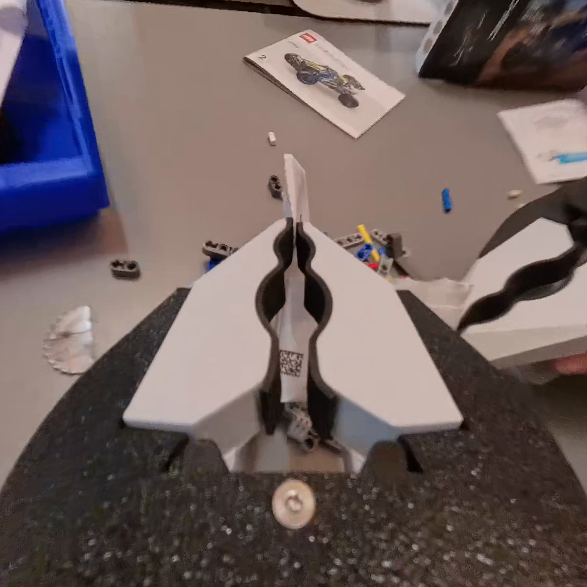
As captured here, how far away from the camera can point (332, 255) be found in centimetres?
11.1

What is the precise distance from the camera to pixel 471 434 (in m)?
0.066

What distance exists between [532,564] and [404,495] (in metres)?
0.016

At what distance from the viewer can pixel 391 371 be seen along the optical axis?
76 mm

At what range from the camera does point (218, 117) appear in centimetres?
27.5

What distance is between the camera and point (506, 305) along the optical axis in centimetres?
16.9

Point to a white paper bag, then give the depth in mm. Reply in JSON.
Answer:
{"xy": [295, 187], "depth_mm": 137}

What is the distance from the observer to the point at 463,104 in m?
0.369

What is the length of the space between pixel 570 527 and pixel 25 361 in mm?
206

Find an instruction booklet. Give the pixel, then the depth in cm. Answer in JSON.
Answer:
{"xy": [324, 82], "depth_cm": 32.6}

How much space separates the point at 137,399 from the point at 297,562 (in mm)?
41

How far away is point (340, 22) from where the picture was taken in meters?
0.392

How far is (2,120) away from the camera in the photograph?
0.224 metres

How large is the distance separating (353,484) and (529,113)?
459 mm

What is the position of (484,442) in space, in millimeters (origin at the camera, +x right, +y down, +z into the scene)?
(34, 25, 64)

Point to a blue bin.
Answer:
[12,159]

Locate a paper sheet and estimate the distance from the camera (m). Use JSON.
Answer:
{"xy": [577, 136], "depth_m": 0.348}

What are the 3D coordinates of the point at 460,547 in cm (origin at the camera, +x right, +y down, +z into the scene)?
(2.2, 3.2, 4.9)
